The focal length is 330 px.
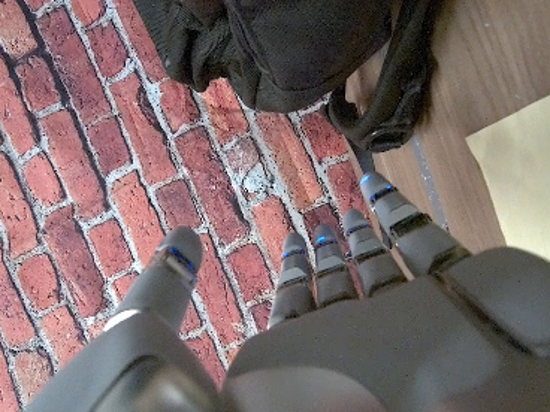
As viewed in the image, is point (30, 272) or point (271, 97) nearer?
point (271, 97)

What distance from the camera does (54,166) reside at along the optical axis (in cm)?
60.4

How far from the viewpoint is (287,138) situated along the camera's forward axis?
569 mm

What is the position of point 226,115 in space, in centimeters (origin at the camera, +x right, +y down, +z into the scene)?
(-8.2, -14.2, 58.0)

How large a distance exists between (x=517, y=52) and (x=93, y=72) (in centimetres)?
64.3

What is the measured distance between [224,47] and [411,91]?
13.3 centimetres

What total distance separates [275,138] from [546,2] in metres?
0.46

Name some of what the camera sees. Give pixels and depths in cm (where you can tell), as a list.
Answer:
- backpack (295, 11)
- black strap (392, 93): 20.3 cm

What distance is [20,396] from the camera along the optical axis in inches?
22.89

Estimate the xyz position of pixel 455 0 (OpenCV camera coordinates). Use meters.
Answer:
(0.095, -0.099, 0.175)

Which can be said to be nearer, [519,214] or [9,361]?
[519,214]

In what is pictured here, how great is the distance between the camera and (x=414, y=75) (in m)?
0.21

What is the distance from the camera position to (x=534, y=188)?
0.516 ft

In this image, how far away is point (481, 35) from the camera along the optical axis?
16.2 cm

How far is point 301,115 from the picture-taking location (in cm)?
57.3

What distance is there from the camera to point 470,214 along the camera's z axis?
22.5 cm

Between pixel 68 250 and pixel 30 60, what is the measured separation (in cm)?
31.4

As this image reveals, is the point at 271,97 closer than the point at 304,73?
No
